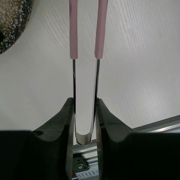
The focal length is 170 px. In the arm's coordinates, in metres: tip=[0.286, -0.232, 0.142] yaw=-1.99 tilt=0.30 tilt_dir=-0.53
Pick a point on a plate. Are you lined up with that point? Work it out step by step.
Plate: at (16, 32)
Where the gripper would land: (84, 48)
Gap right in the image ~ -0.095 m
Gap up in the image ~ 0.030 m
Image right, in the arm's axes = (cos(yaw), sin(yaw)) = (cos(-1.99), sin(-1.99)) = (-0.407, -0.913)
Image up, in the arm's axes = (-sin(yaw), cos(yaw)) = (0.913, -0.407)
Move = gap right * image right + gap up * image up = -0.095 * (-0.407, -0.913) + 0.030 * (0.913, -0.407) = (0.066, 0.075) m
New position = tip + move = (0.286, -0.232) + (0.066, 0.075) = (0.352, -0.157) m
Length of the move = sqrt(0.066**2 + 0.075**2) = 0.100 m
Lined up (within 0.02 m)? 0.100 >= 0.02, so no
